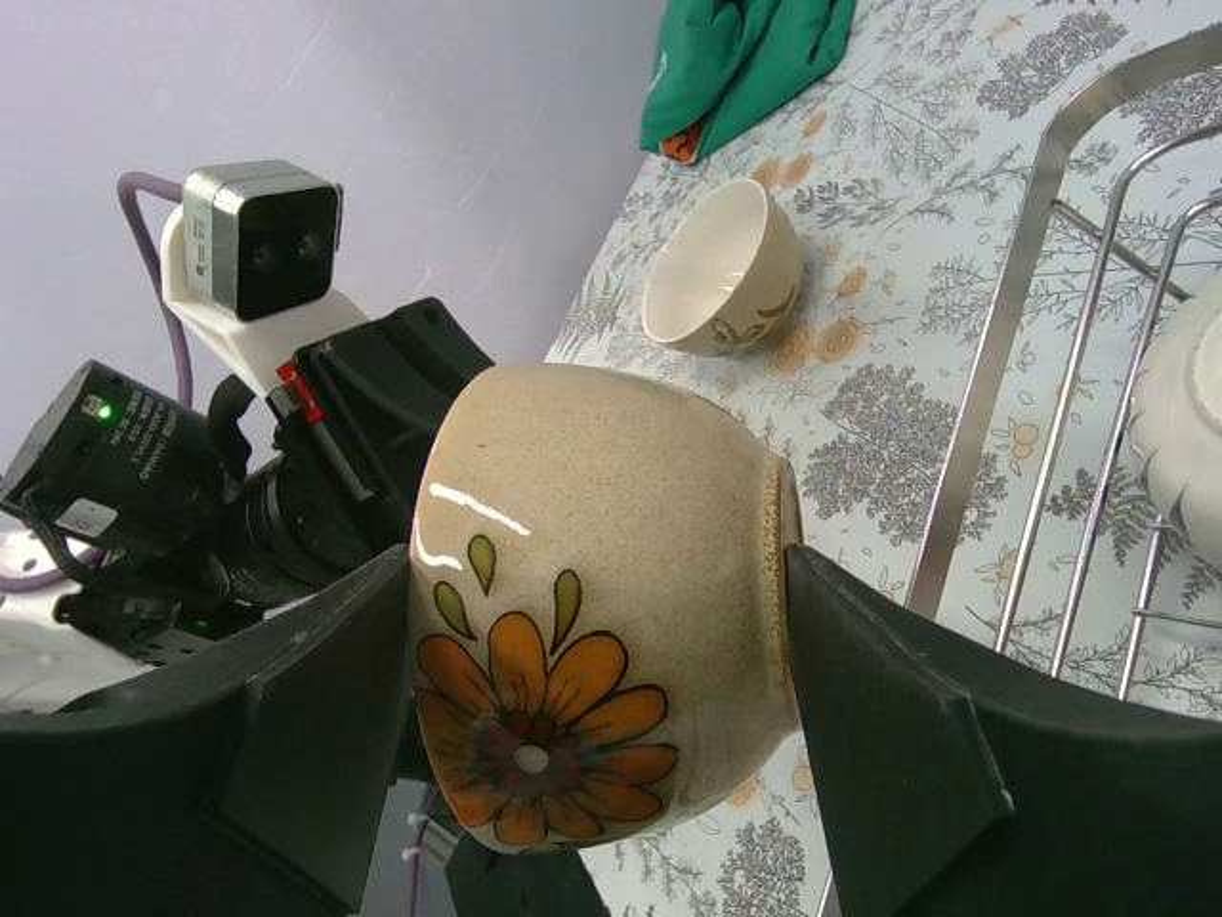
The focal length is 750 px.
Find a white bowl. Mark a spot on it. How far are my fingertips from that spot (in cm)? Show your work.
Where the fingertips would meet: pixel (604, 563), depth ≈ 14.9 cm
White bowl: pixel (722, 243), depth ≈ 51.6 cm
Forward = object depth - fingertip depth = 51.6 - 14.9 = 36.7 cm
Right of the fingertips ≈ 7.8 cm
Down from the fingertips ≈ -17.3 cm
Total distance = sqrt(forward^2 + right^2 + down^2) = sqrt(36.7^2 + 7.8^2 + (-17.3)^2) = 41.3 cm
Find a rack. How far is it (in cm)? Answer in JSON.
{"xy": [1190, 56], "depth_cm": 20.5}
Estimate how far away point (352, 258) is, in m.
0.746
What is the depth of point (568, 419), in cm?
14.0
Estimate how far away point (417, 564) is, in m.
0.134
